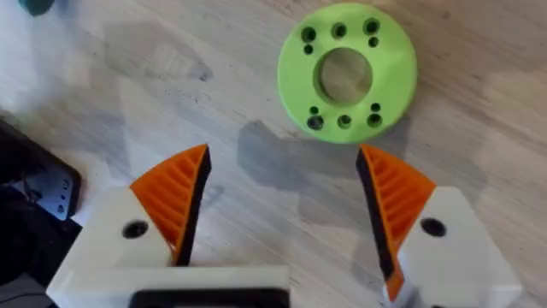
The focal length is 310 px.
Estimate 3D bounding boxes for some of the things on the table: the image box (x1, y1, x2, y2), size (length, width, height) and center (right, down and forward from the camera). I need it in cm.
1. green ring: [278, 3, 417, 143], [8.7, 8.7, 2.2], [4.9, -5.3, 21.3] cm

